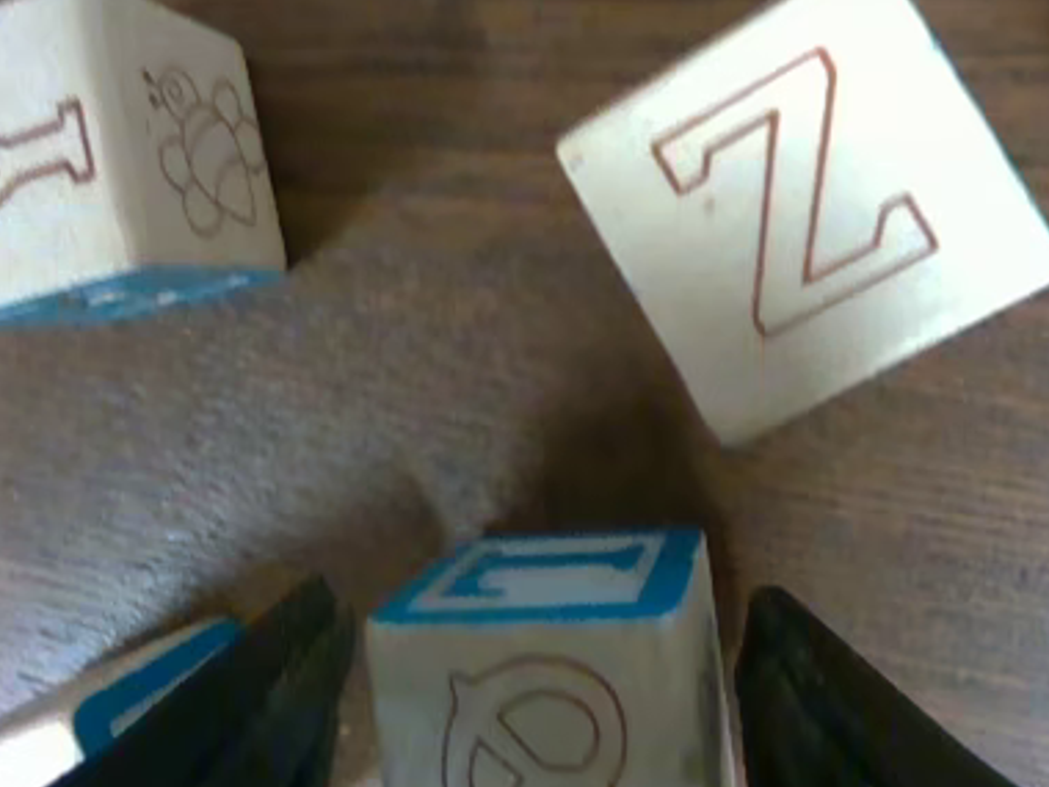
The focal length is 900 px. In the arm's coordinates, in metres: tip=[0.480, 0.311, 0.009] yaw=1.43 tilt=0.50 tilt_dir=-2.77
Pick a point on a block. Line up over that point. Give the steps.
Block: at (824, 230)
Going straight down, the gripper lands at: (534, 630)
Error right in the picture ≈ 0.029 m
Error up in the picture ≈ 0.040 m
Picture right, in the arm's axes = (cos(yaw), sin(yaw)) = (cos(1.43), sin(1.43)) = (0.140, 0.990)
Picture up, in the arm's axes = (-sin(yaw), cos(yaw)) = (-0.990, 0.140)
Move = error right · picture right + error up · picture up = 0.029 · (0.140, 0.990) + 0.040 · (-0.990, 0.140) = (-0.036, 0.034) m
Target = tip + move = (0.480, 0.311) + (-0.036, 0.034) = (0.444, 0.345) m
Length of the move = √((-0.036)² + 0.034²) = 0.050 m
Already lined up (within 0.02 m)? 0.050 ≥ 0.02, so no
